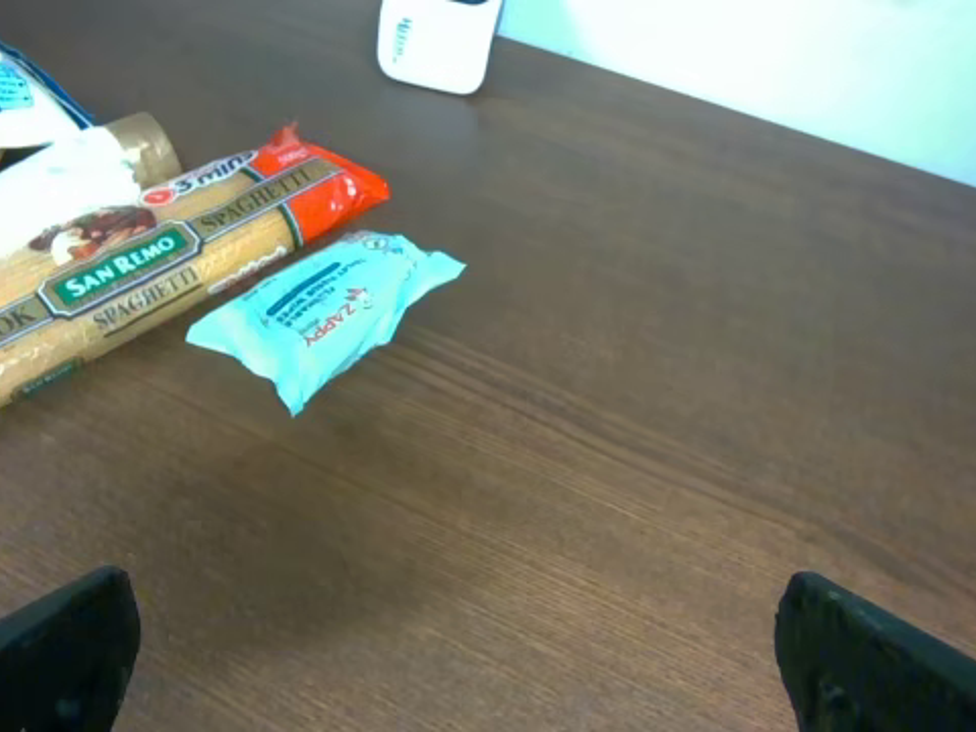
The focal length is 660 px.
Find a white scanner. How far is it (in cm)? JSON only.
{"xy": [440, 41], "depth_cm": 52.4}
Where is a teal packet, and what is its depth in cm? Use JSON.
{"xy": [318, 308], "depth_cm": 32.7}
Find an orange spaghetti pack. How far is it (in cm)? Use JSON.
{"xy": [116, 265], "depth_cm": 32.9}
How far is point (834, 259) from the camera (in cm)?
47.1
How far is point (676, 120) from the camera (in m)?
0.574
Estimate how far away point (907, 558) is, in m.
0.319
